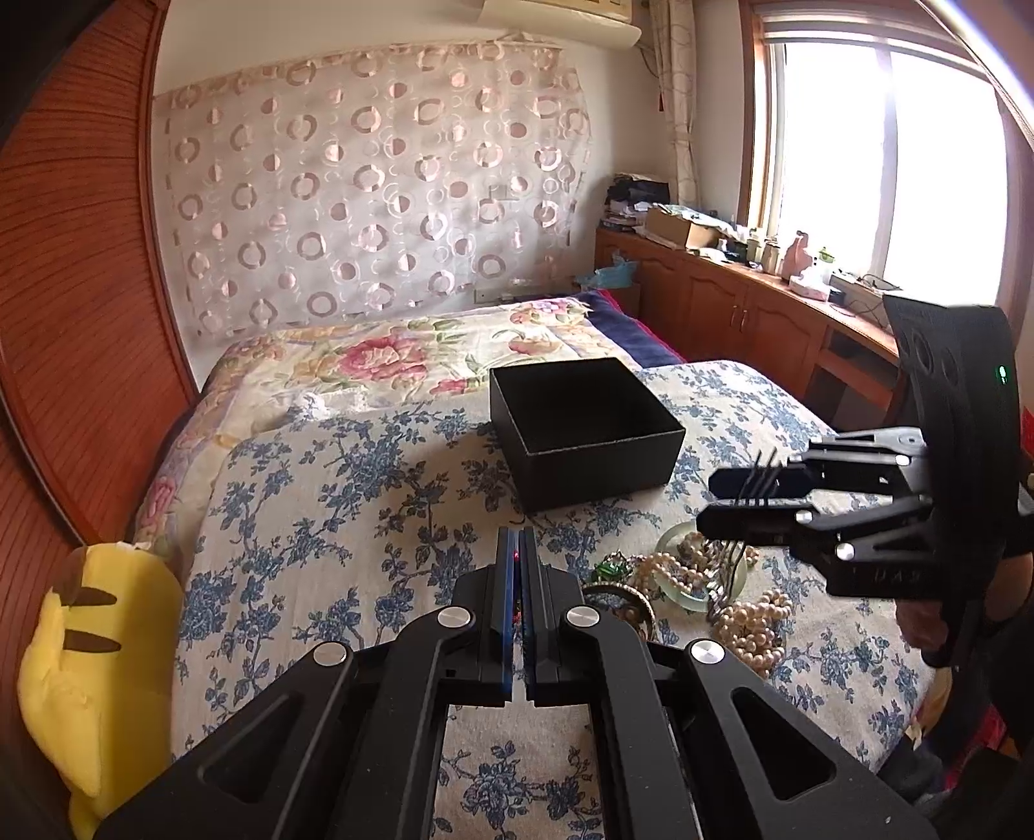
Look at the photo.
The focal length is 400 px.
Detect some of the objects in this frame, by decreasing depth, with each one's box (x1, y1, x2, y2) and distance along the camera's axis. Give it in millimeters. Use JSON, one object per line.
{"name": "blue plastic bag", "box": [578, 252, 639, 290], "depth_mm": 1859}
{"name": "cardboard box", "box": [645, 207, 719, 249], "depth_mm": 1546}
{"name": "pink bottle", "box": [780, 231, 814, 281], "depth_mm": 1201}
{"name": "floral quilt", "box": [134, 298, 638, 580], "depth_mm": 958}
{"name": "black open box", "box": [489, 358, 685, 512], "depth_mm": 372}
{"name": "floral quilt", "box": [172, 362, 932, 840], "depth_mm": 275}
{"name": "pearl necklace", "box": [633, 547, 758, 598], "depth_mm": 241}
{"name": "pearl necklace", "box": [715, 589, 793, 679], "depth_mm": 192}

